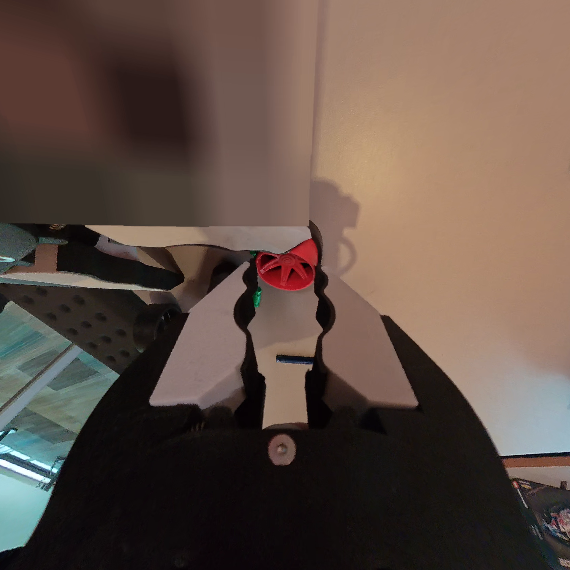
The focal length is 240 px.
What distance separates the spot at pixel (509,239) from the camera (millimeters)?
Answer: Approximately 147 millimeters.
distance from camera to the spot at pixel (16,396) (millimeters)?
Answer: Its depth is about 1161 millimeters.
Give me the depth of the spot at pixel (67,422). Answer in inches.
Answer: Roughly 122.7 inches.
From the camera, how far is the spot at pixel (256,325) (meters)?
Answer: I'd estimate 0.221 meters.
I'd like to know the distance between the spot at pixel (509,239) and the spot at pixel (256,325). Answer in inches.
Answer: About 7.5 inches, straight-line.
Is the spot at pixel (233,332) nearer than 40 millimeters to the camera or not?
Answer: no
